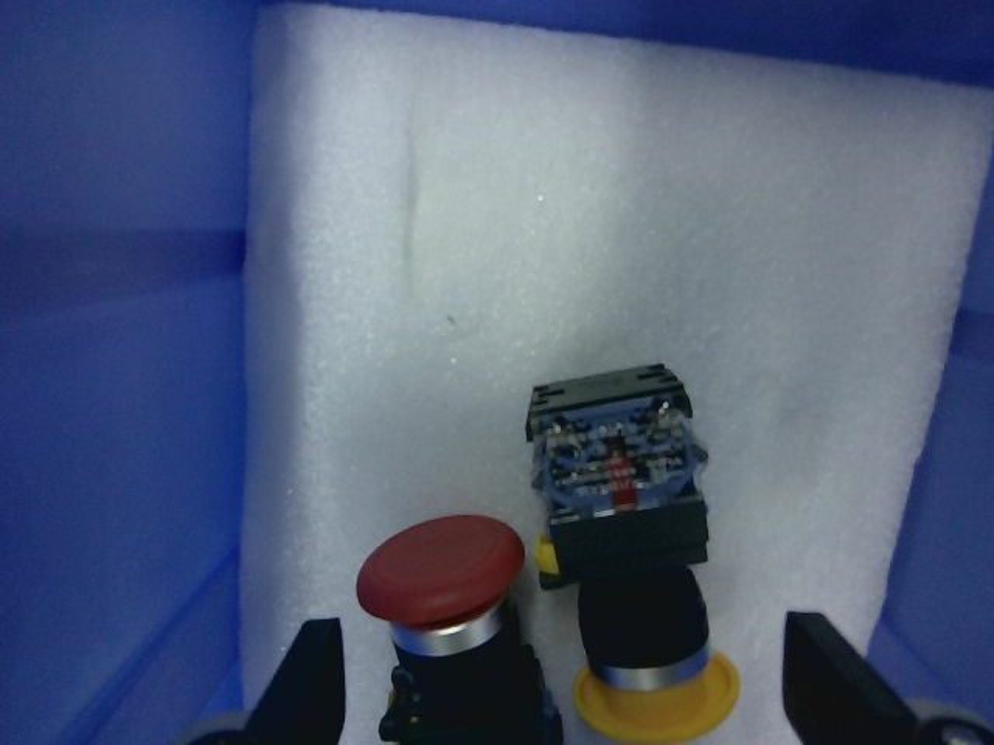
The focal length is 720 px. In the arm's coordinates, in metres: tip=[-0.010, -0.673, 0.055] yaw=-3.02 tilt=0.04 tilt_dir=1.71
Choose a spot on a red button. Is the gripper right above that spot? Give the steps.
Red button: pixel (443, 570)
Going straight down, the gripper lands at: (545, 548)
Gap right in the picture ≈ -0.027 m
Gap up in the picture ≈ 0.007 m, after correcting for the viewing angle (in raw pixels, the point is below the landing spot)
Picture right, in the arm's axes = (cos(yaw), sin(yaw)) = (cos(-3.02), sin(-3.02)) = (-0.993, -0.121)
Picture up, in the arm's axes = (-sin(yaw), cos(yaw)) = (0.121, -0.993)
Move = gap right · picture right + gap up · picture up = -0.027 · (-0.993, -0.121) + 0.007 · (0.121, -0.993) = (0.028, -0.004) m
Goal = tip + move = (-0.010, -0.673) + (0.028, -0.004) = (0.018, -0.677) m
Length of the move = √(0.028² + (-0.004)²) = 0.028 m
Lined up (within 0.02 m)? 0.028 ≥ 0.02, so no
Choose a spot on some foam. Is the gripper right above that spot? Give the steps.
Foam: pixel (499, 210)
Going straight down, the gripper lands at: (545, 548)
Gap right in the picture ≈ -0.011 m
Gap up in the picture ≈ 0.096 m
Picture right, in the arm's axes = (cos(yaw), sin(yaw)) = (cos(-3.02), sin(-3.02)) = (-0.993, -0.121)
Picture up, in the arm's axes = (-sin(yaw), cos(yaw)) = (0.121, -0.993)
Move = gap right · picture right + gap up · picture up = -0.011 · (-0.993, -0.121) + 0.096 · (0.121, -0.993) = (0.023, -0.094) m
Goal = tip + move = (-0.010, -0.673) + (0.023, -0.094) = (0.013, -0.767) m
Length of the move = √(0.023² + (-0.094)²) = 0.097 m
Lined up (within 0.02 m)? 0.097 ≥ 0.02, so no
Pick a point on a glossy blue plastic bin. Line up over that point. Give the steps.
Glossy blue plastic bin: pixel (126, 93)
Going straight down, the gripper lands at: (545, 548)
Gap right in the picture ≈ -0.083 m
Gap up in the picture ≈ 0.116 m
Picture right, in the arm's axes = (cos(yaw), sin(yaw)) = (cos(-3.02), sin(-3.02)) = (-0.993, -0.121)
Picture up, in the arm's axes = (-sin(yaw), cos(yaw)) = (0.121, -0.993)
Move = gap right · picture right + gap up · picture up = -0.083 · (-0.993, -0.121) + 0.116 · (0.121, -0.993) = (0.096, -0.105) m
Goal = tip + move = (-0.010, -0.673) + (0.096, -0.105) = (0.086, -0.778) m
Length of the move = √(0.096² + (-0.105)²) = 0.142 m
Lined up to begin with (within 0.02 m)? 0.142 ≥ 0.02, so no
